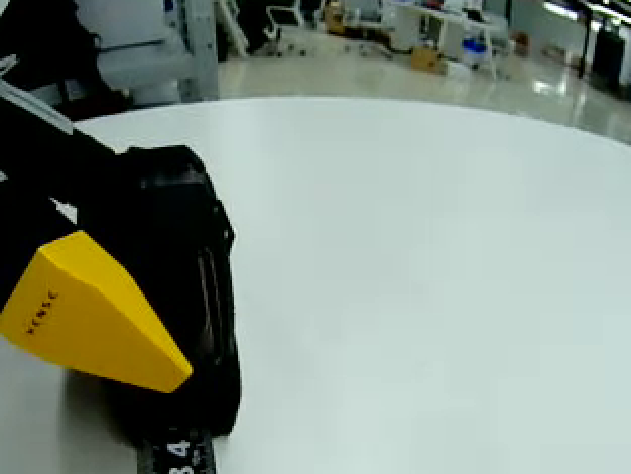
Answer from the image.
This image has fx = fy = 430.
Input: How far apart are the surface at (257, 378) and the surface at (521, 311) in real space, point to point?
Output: roughly 16.1 centimetres
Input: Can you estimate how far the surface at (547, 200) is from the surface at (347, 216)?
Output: roughly 21.3 centimetres
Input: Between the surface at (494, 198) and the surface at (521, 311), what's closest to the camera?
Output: the surface at (521, 311)
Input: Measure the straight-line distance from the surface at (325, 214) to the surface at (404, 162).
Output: roughly 12.6 centimetres
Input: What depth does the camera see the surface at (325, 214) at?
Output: roughly 29.2 centimetres
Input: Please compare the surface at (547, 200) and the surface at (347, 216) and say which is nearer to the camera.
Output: the surface at (347, 216)
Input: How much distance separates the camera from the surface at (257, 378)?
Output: roughly 17.8 centimetres
